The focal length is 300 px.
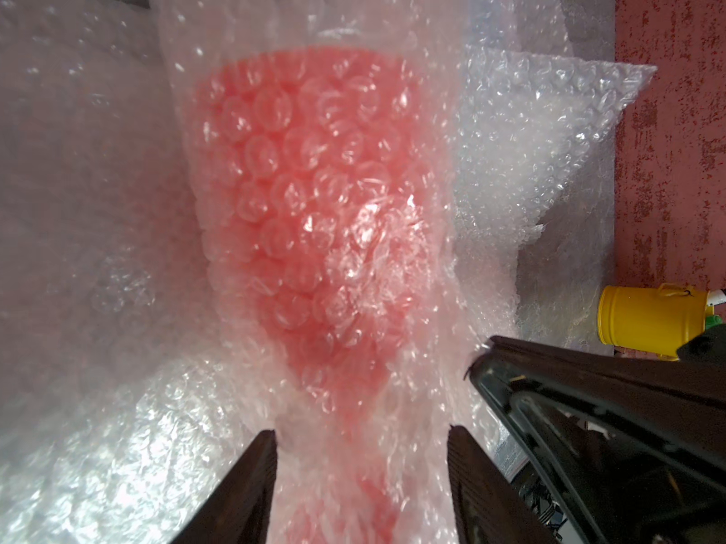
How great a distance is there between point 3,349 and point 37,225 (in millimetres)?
37

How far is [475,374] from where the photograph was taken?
10.2 centimetres

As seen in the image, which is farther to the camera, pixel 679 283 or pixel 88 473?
pixel 679 283

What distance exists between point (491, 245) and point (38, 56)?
24.5cm

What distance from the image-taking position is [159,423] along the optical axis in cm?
11.9

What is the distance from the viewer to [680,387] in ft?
0.293

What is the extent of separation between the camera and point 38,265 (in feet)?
0.319

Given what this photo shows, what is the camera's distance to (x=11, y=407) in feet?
0.313

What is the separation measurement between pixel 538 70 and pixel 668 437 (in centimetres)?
14.9

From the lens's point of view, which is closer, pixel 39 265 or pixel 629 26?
pixel 39 265

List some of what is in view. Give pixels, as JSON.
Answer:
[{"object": "red goblet", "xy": [307, 188]}, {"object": "wrapped stem", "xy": [355, 470]}]

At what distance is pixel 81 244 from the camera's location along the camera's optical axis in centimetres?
10.3

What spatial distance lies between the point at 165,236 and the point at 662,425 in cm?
16.9

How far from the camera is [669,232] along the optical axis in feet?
1.656

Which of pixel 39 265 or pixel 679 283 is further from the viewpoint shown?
pixel 679 283

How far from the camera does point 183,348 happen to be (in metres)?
0.123

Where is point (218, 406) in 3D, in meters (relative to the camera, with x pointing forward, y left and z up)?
(0.131, 0.062, -0.054)

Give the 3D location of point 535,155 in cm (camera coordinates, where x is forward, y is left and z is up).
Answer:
(18.0, -10.2, 6.5)
